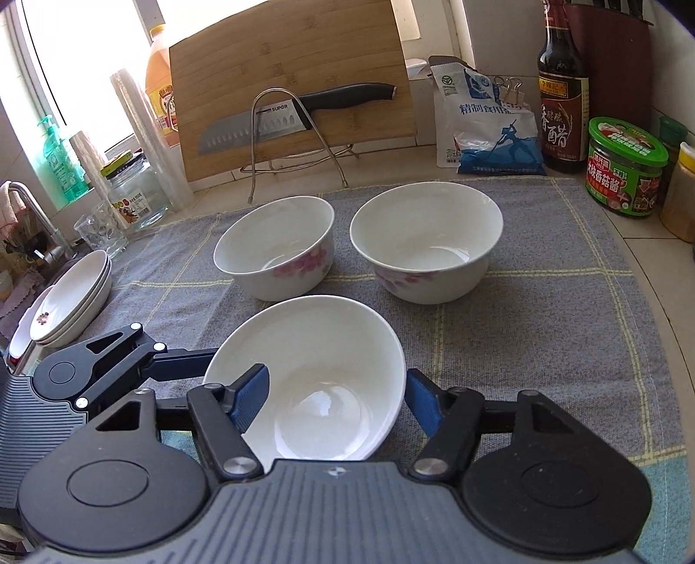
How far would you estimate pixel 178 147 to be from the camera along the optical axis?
0.49 meters

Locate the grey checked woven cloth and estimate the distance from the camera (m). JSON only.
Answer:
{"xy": [565, 312], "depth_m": 0.187}

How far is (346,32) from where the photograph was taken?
304 millimetres

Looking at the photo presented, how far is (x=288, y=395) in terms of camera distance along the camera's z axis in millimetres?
167

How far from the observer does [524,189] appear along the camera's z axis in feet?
0.97

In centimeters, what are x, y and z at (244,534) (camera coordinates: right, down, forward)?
(-1.4, 3.7, 3.8)

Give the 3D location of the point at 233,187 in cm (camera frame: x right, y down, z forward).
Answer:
(-17.8, -19.0, 51.5)

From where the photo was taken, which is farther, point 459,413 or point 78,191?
point 78,191

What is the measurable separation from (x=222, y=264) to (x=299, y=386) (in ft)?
0.45

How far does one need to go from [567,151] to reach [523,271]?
21.1 cm

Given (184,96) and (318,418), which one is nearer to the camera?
(318,418)

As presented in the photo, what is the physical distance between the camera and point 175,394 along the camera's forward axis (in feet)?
0.74

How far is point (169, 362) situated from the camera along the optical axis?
0.536 ft

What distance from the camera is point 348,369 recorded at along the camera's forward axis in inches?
6.44

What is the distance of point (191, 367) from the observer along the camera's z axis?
168 millimetres

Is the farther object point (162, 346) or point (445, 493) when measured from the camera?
point (162, 346)

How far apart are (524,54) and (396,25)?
0.615 feet

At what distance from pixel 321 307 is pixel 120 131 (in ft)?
2.86
